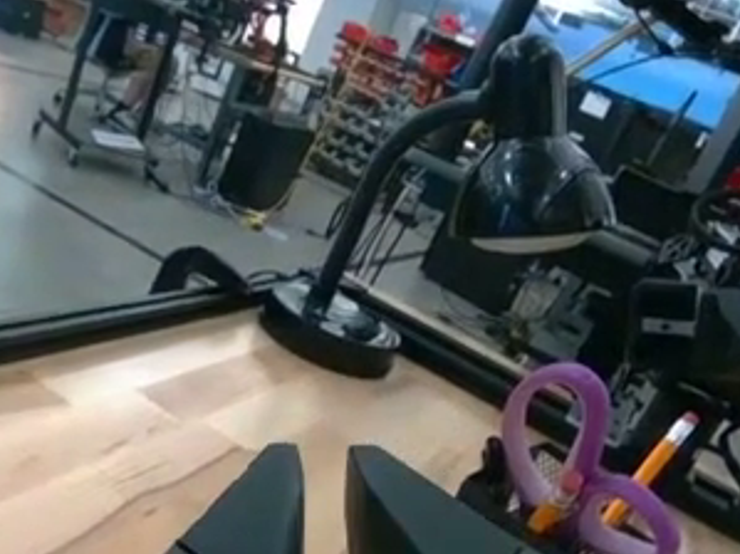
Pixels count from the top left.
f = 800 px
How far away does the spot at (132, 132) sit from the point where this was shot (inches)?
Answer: Roughly 141 inches
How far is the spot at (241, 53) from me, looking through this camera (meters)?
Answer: Roughly 3.53 meters
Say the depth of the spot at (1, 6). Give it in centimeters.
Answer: Roughly 409 centimeters
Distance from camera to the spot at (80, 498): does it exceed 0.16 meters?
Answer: Yes
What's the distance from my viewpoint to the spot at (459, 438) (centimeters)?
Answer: Roughly 48 centimeters
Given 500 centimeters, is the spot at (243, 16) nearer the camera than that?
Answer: Yes
